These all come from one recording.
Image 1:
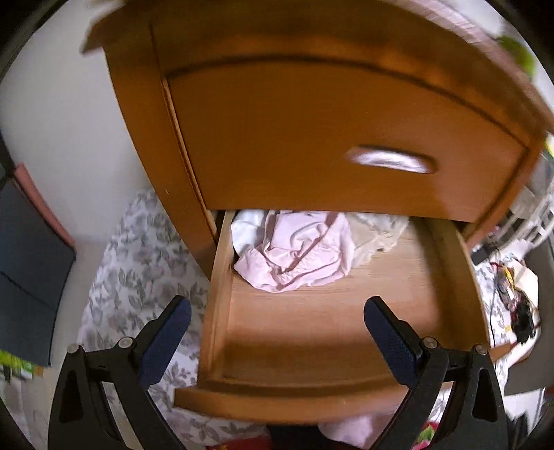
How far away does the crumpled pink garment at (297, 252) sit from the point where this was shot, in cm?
25.8cm
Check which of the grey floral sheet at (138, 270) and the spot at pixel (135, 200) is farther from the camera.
the spot at pixel (135, 200)
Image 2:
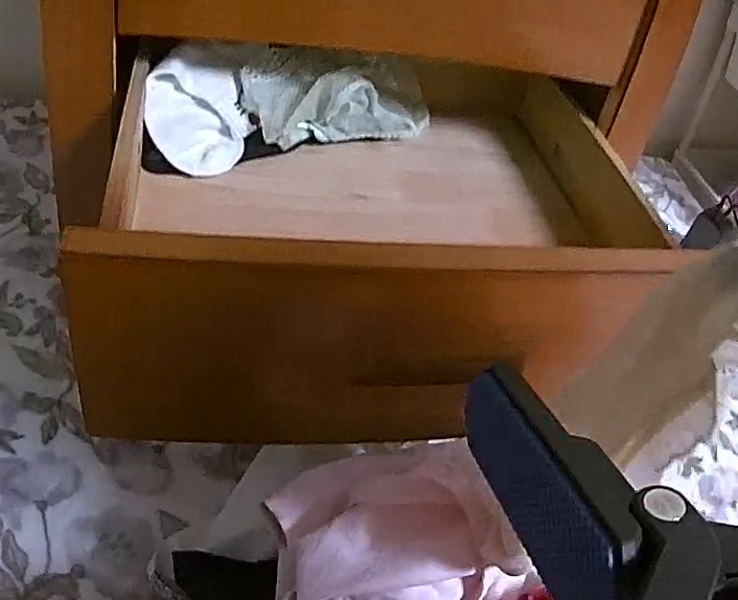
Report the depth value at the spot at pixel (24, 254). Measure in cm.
56.2cm
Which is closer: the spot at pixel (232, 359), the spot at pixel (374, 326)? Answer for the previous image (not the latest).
the spot at pixel (374, 326)
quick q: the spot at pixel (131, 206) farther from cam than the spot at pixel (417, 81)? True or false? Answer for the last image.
false
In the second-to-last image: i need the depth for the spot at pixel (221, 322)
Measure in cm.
22.0cm
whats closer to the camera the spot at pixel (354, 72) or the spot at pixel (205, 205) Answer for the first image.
the spot at pixel (354, 72)
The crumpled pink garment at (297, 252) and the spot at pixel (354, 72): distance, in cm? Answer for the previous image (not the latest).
20.3cm
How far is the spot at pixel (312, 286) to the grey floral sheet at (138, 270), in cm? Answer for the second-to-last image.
46.8cm
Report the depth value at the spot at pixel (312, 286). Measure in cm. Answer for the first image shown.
28.0cm
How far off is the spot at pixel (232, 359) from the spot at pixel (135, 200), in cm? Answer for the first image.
68.2cm
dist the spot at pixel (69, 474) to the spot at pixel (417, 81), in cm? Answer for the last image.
43.3cm
